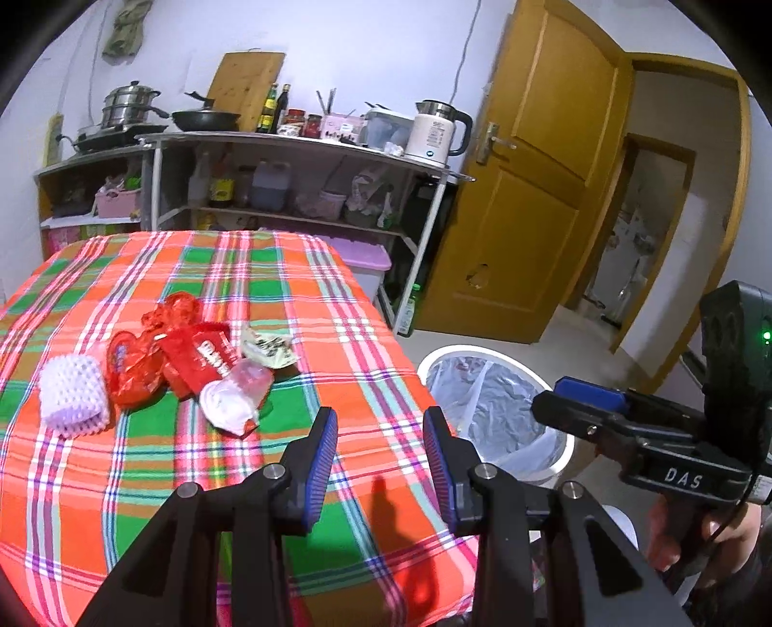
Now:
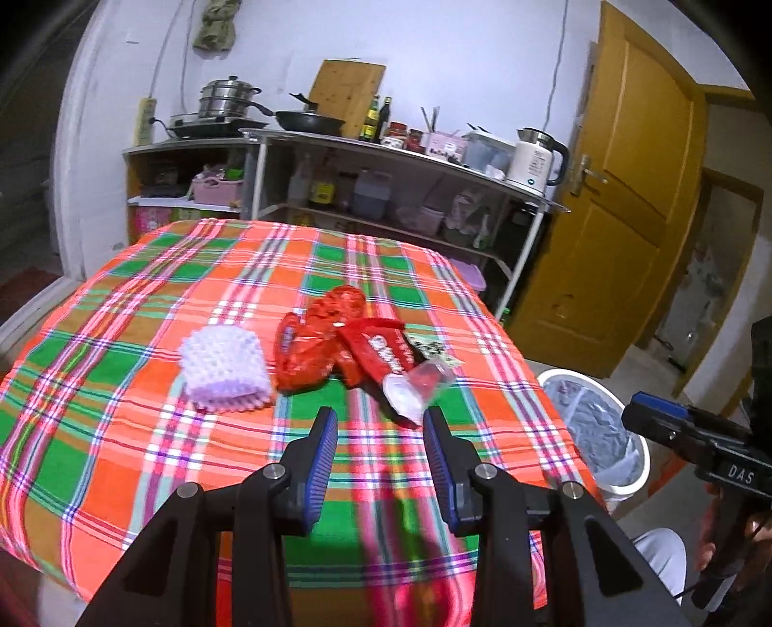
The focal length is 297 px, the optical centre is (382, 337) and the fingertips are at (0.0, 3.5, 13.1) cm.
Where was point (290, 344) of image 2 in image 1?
[122, 362]
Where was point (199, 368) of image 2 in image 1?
[48, 399]
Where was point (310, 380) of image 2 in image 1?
[138, 398]
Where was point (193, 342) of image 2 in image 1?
[46, 374]
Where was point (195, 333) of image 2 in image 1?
[47, 365]
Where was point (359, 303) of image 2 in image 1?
[189, 309]
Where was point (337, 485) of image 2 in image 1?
[161, 502]
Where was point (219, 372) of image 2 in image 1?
[65, 399]
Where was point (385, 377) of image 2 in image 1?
[205, 385]
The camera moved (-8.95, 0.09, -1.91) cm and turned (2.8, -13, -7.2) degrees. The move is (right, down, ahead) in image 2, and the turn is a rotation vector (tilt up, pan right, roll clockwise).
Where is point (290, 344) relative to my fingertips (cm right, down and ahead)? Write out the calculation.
In image 1: (122, 362)
Lens distortion: too large to triangulate
Estimated depth ~ 21.8 cm
Right of the camera ~ -7.0 cm
Down from the camera ~ 0.5 cm
Offset = (right, down, depth) - fingertips = (-7.0, 0.5, 21.8) - (0.0, 3.5, 13.1) = (-7.0, -3.0, 8.7) cm
Between the fingers? no
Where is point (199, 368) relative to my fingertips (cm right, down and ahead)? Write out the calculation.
In image 1: (48, 399)
Lens distortion: too large to triangulate
Estimated depth ~ 16.4 cm
Right of the camera ~ -11.8 cm
Down from the camera ~ 2.0 cm
Offset = (right, down, depth) - fingertips = (-11.8, 2.0, 16.4) - (0.0, 3.5, 13.1) = (-11.8, -1.5, 3.3) cm
Between the fingers? no
